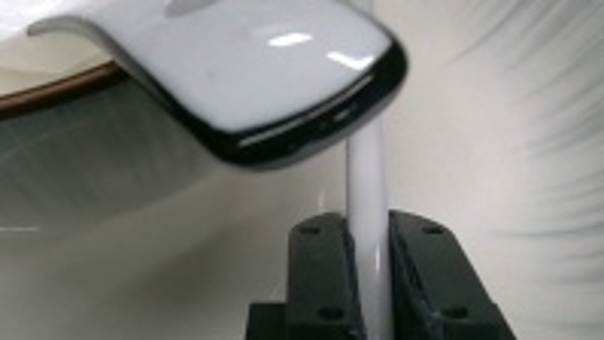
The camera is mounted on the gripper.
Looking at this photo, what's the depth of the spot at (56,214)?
9.0 centimetres
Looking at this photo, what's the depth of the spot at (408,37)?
15.7 centimetres
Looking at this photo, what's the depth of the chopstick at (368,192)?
10.8 centimetres
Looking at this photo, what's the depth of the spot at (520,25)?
14.7 centimetres
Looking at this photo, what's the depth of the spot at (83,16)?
7.1 centimetres
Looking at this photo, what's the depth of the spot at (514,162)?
13.8 centimetres
